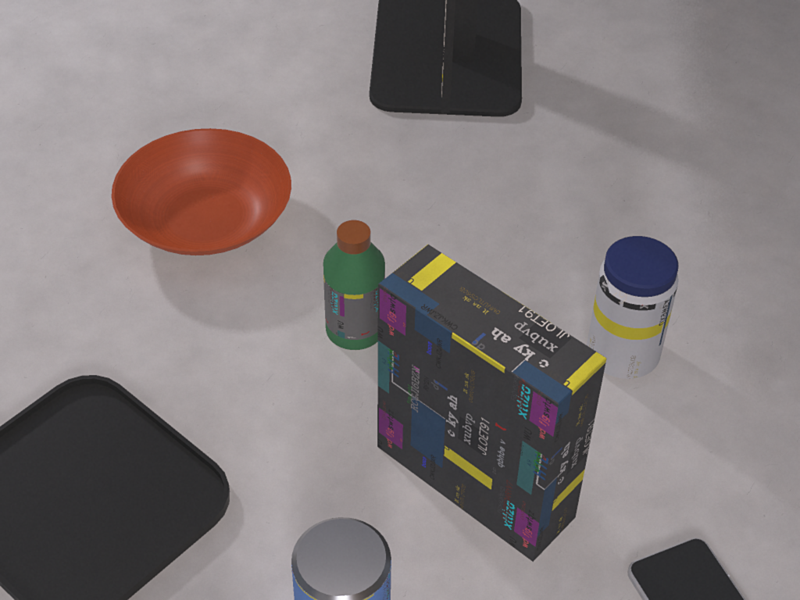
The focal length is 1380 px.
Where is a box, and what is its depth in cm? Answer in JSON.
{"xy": [484, 399], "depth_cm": 105.5}
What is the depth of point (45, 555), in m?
1.142
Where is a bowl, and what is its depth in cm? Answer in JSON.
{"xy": [201, 191], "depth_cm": 143.5}
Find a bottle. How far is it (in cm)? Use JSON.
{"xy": [352, 287], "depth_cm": 123.5}
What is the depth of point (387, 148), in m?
1.490
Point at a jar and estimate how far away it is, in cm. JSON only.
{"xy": [633, 305], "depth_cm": 120.0}
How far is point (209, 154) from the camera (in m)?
1.448
